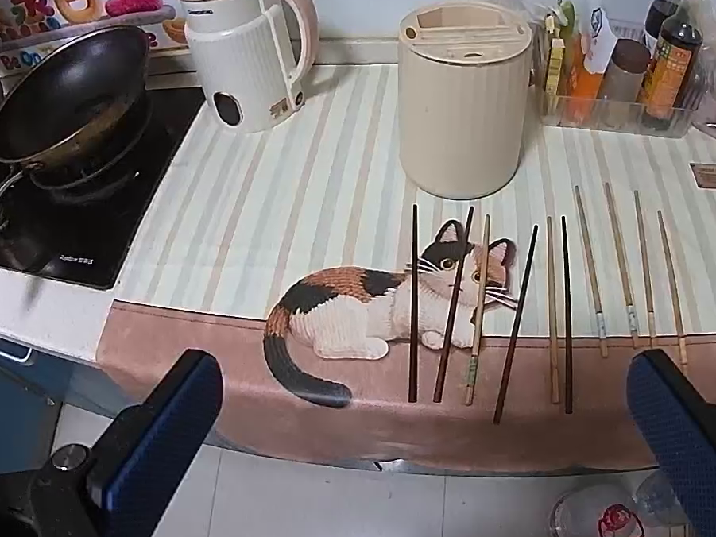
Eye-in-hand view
How wide does the large white container at column 461, row 52 measure?
A: 7.9 cm
B: 13.9 cm

B

Let me check the distance from the light wooden chopstick at column 589, row 256 to the black chopstick at column 536, row 224.
A: 12.7 cm
B: 7.5 cm
C: 4.5 cm
D: 2.7 cm

B

Say which is nearer to the lens: the large white container at column 461, row 52 or the black chopstick at column 536, row 224.
A: the large white container
B: the black chopstick

A

Depth of the calico cat at column 346, row 310 from the viewer?
A: 50.8 cm
B: 32.1 cm

A

